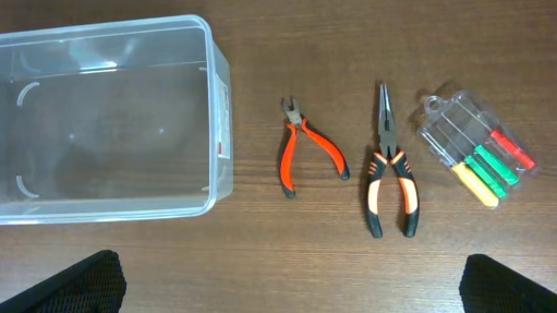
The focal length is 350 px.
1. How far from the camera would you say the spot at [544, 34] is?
37.2cm
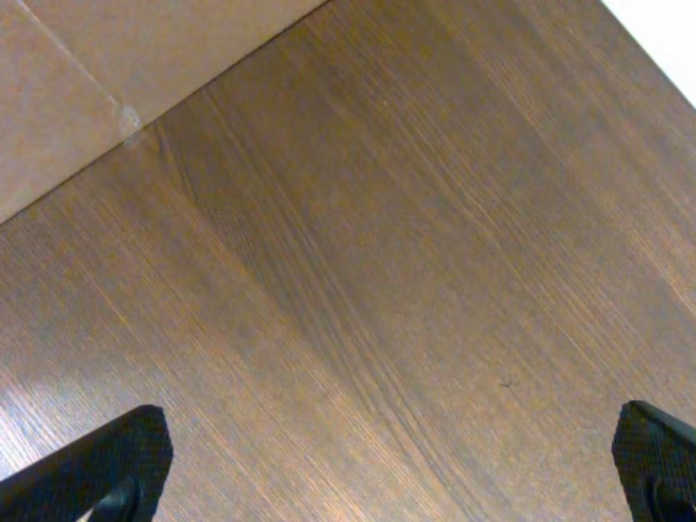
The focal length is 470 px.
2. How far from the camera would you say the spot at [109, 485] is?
8.1cm
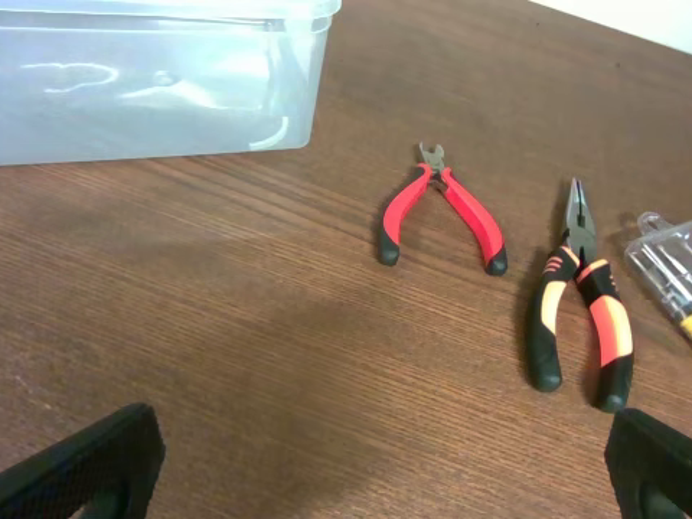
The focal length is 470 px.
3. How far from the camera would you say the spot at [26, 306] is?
22.6cm
